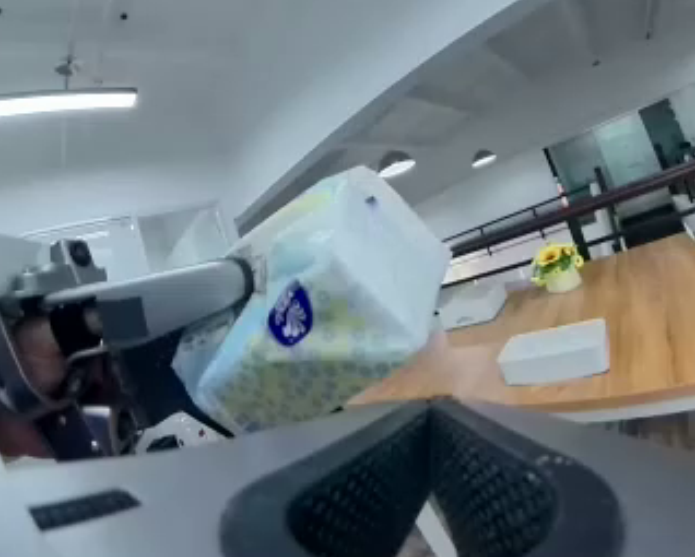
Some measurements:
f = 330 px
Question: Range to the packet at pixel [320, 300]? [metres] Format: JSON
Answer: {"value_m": 0.143}

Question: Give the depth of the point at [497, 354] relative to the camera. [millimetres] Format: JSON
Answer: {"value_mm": 781}

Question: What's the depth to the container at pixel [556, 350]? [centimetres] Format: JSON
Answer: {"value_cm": 54.1}

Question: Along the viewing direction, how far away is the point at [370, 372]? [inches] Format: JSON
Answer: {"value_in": 5.8}

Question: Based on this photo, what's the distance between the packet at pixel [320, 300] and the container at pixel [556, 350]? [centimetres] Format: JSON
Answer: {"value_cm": 58.0}

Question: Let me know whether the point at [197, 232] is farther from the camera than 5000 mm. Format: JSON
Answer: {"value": false}

